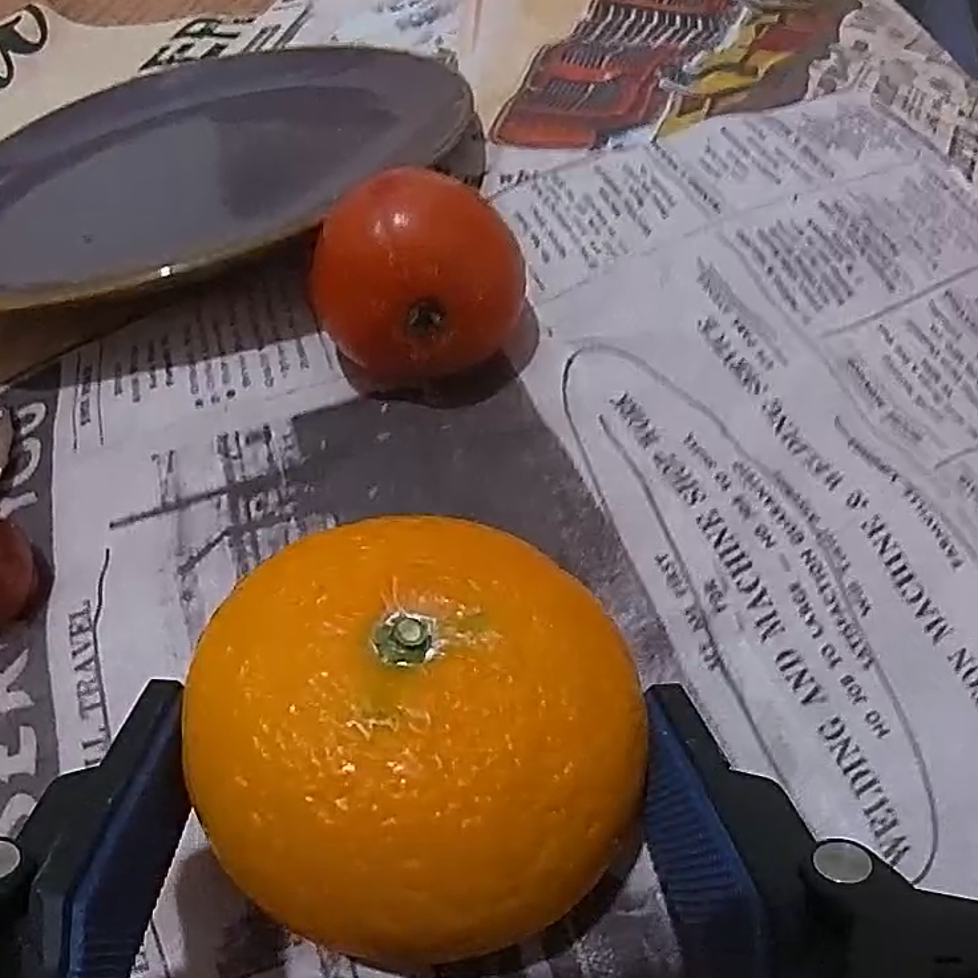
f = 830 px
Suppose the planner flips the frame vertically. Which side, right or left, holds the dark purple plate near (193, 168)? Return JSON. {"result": "left"}
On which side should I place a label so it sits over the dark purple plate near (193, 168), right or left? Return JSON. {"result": "left"}
